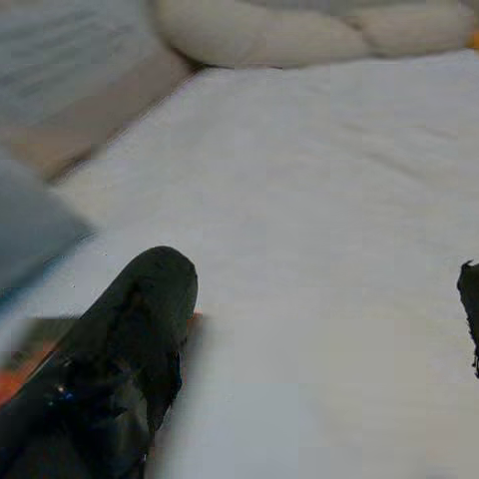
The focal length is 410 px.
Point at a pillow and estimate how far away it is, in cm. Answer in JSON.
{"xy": [432, 25], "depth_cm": 94.1}
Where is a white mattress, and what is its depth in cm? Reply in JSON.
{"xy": [328, 195], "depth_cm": 46.7}
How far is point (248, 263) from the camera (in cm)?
37.2
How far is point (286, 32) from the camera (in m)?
0.947
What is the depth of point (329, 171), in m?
0.515
